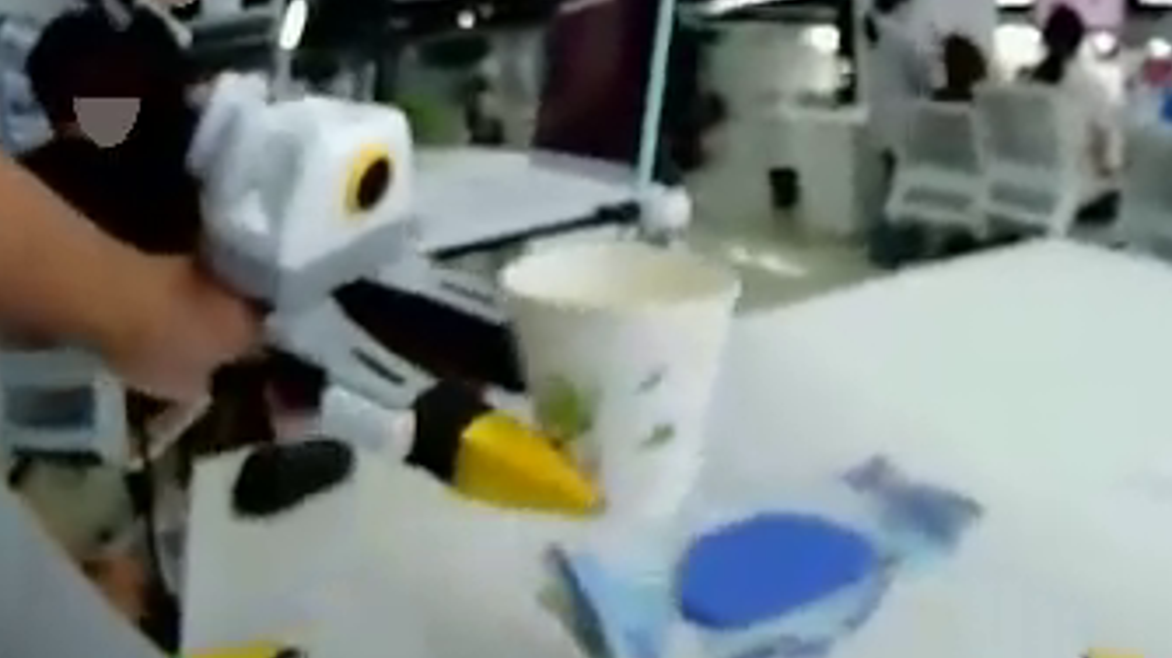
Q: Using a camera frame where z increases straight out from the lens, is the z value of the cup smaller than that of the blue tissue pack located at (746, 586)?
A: Yes.
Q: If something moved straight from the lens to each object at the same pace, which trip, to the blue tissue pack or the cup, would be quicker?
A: The cup.
